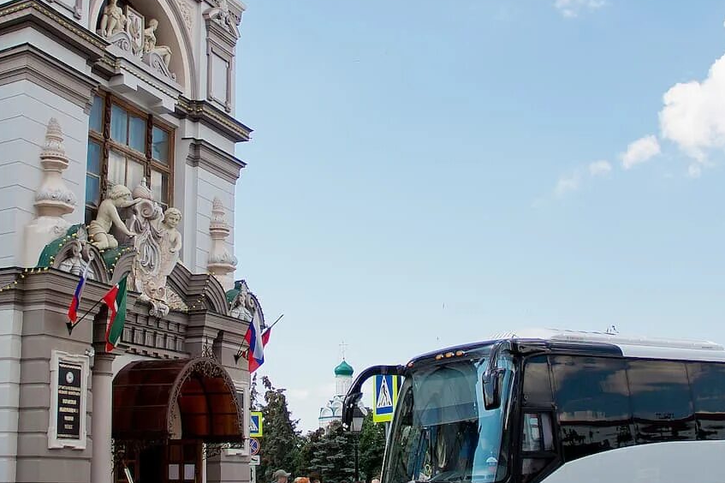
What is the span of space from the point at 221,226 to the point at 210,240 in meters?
0.44

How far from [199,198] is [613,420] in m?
12.5

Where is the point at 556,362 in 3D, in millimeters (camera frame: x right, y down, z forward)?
(2606, 1621, 14122)

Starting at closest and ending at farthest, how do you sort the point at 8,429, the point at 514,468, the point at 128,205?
the point at 514,468
the point at 8,429
the point at 128,205

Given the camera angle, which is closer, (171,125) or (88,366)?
(88,366)

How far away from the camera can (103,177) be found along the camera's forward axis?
2127 centimetres

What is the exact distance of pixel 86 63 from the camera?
66.6 ft

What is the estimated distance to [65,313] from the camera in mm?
18307

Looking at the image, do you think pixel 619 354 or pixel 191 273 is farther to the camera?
pixel 191 273

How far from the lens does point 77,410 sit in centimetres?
1839

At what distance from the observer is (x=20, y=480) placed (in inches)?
693

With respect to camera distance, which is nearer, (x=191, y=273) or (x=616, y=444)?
(x=616, y=444)

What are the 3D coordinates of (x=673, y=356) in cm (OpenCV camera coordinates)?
(461, 170, 1567)

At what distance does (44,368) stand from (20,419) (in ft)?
3.11

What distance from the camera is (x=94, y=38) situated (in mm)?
20298

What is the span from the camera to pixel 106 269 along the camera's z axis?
19.5m

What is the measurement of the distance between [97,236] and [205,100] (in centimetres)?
556

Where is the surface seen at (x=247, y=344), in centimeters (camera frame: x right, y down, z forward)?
(-269, 240, 2418)

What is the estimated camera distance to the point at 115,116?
22070 millimetres

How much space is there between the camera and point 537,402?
539 inches

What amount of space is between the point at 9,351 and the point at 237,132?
372 inches

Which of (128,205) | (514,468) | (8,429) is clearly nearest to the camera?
(514,468)

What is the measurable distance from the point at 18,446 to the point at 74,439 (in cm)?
98
